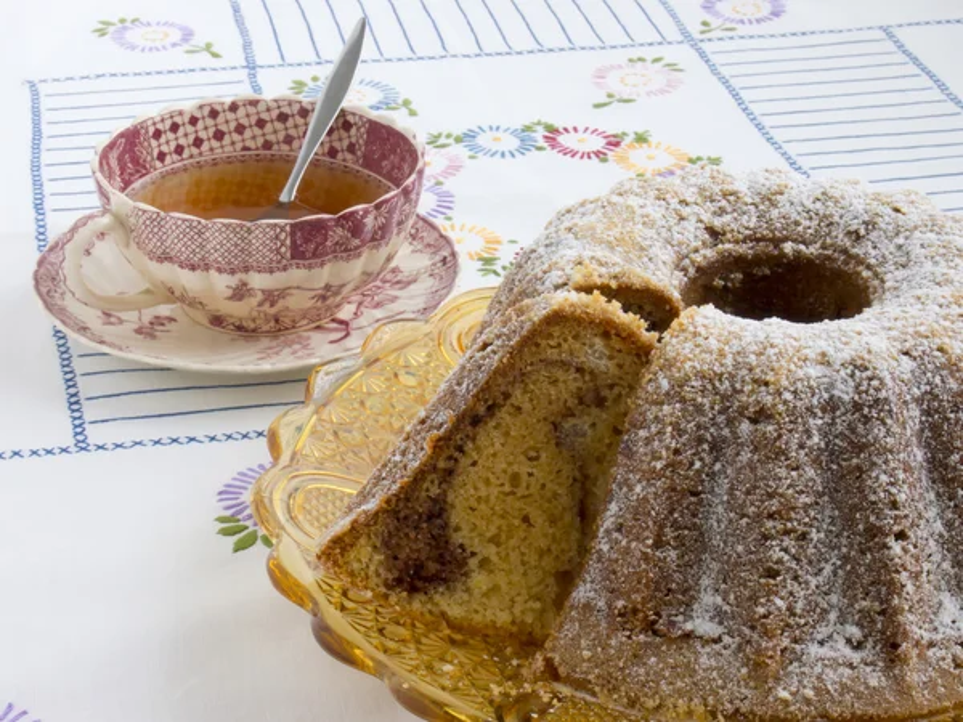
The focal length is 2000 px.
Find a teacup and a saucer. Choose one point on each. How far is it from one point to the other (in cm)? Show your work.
Teacup: at (249, 251), depth ≈ 62.8 cm
Saucer: at (246, 352), depth ≈ 65.4 cm
Gap across the image ≈ 3.2 cm
Depth gap = 65.4 - 62.8 = 2.6 cm
Distance = √(gap across the image² + depth gap²) = √(3.2² + 2.6²) = 4.1 cm
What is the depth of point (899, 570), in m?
0.52
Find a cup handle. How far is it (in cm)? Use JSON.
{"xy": [81, 284], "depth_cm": 65.3}
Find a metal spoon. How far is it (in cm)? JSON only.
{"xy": [321, 119], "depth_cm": 69.2}
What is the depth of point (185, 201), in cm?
68.2
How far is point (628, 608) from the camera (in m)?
0.53
